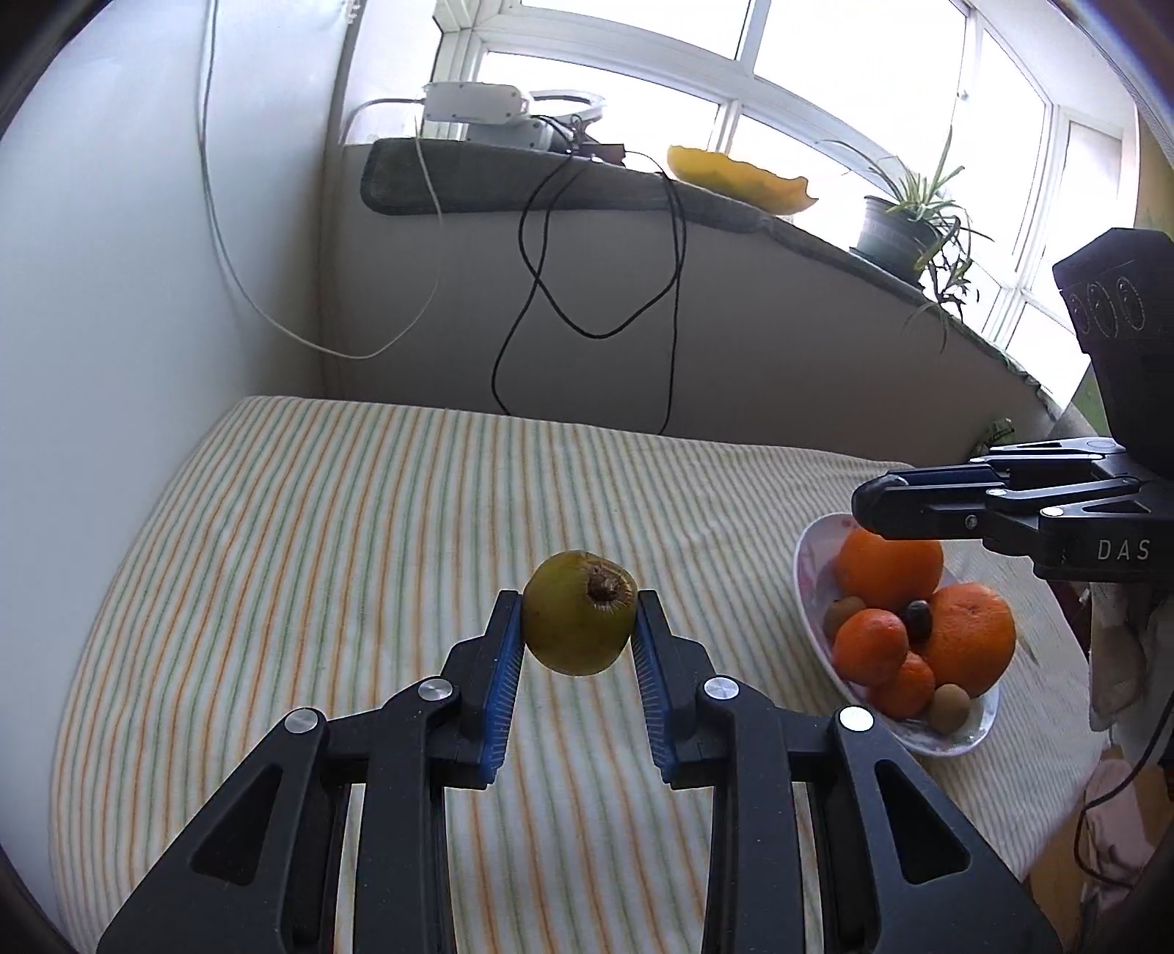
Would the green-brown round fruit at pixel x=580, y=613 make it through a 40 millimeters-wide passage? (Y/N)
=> Y
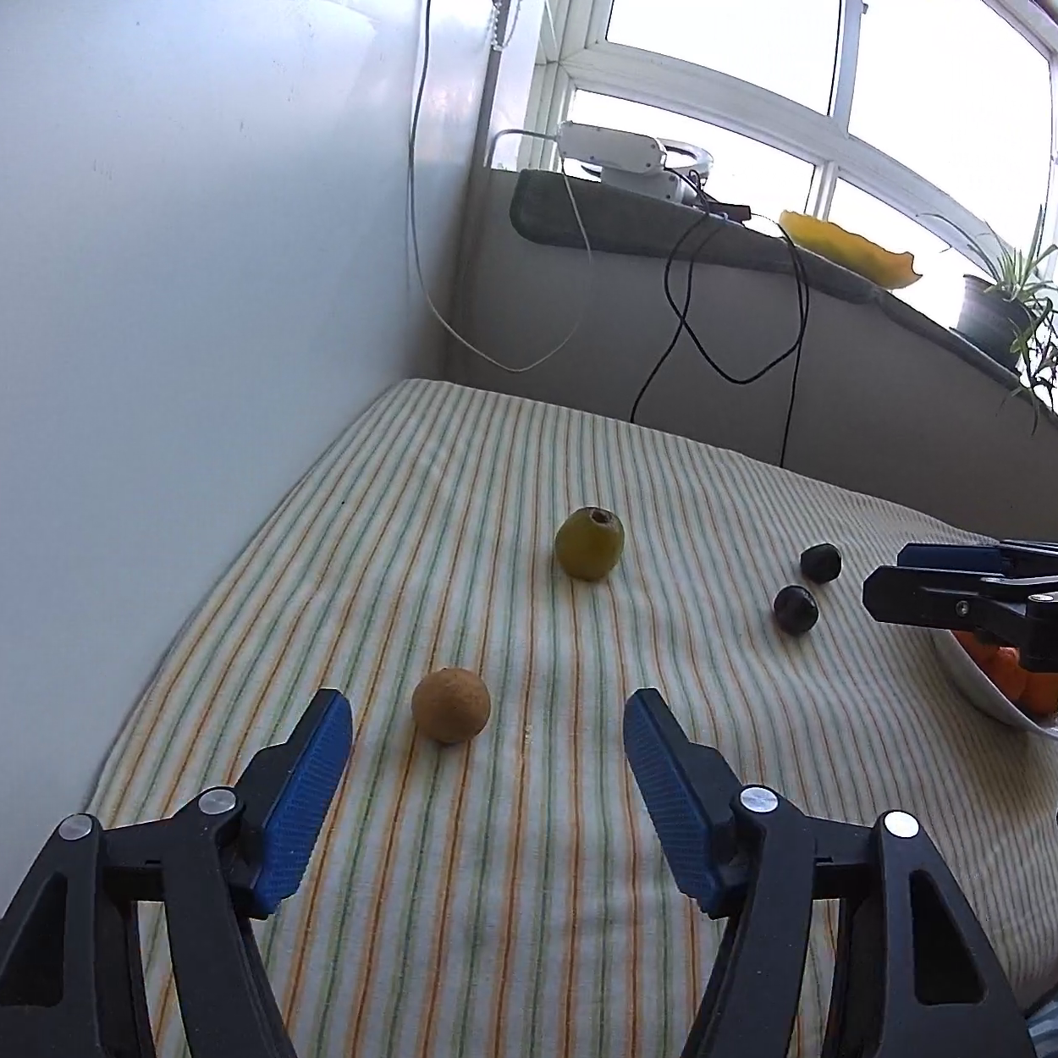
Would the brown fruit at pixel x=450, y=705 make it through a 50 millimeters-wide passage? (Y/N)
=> Y
